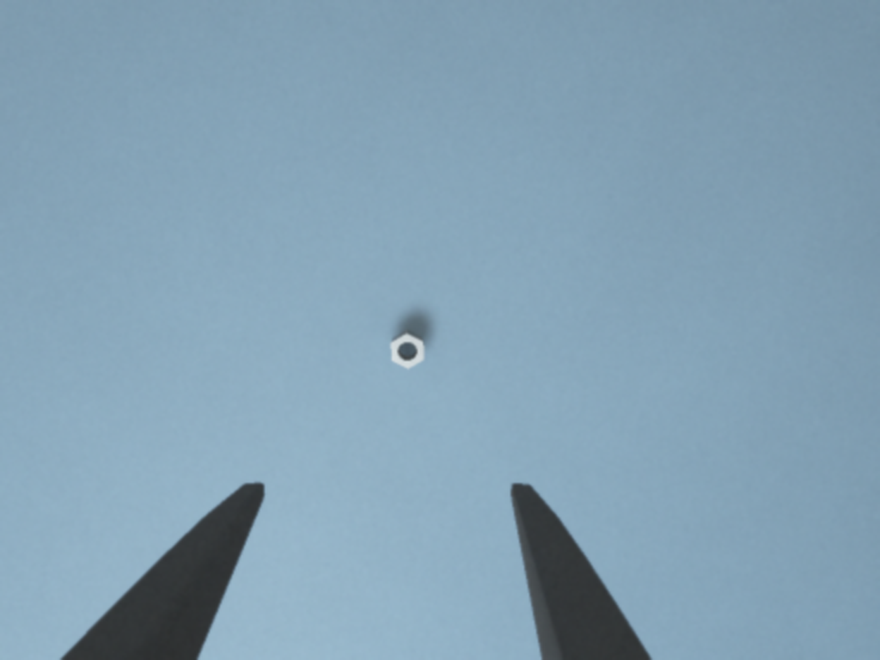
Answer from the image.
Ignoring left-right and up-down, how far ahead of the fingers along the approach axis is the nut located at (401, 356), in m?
0.108 m
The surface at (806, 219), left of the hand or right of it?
right
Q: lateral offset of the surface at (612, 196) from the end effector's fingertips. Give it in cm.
right: 8.0 cm
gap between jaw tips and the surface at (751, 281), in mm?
183 mm
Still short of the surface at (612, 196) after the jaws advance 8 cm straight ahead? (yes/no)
yes
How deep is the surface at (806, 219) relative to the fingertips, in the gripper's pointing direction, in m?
0.115 m
